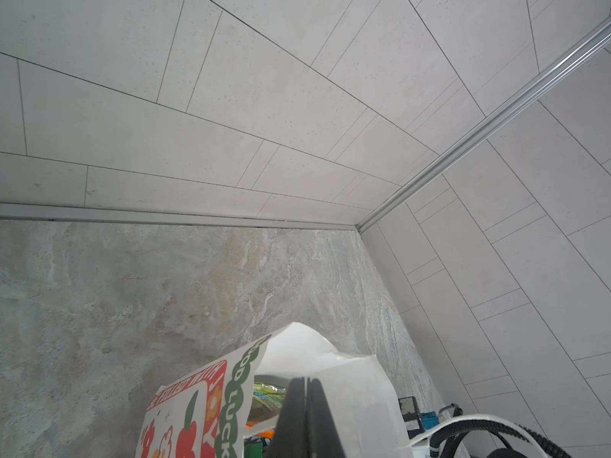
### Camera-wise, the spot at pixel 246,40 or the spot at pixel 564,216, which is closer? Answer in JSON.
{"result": "spot at pixel 246,40"}

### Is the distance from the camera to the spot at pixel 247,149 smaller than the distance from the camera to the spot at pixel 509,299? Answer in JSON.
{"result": true}

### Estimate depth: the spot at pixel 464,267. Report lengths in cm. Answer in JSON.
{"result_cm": 73.9}

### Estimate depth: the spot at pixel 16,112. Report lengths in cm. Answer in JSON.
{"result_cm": 28.5}

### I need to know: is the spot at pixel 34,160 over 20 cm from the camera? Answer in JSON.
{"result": true}

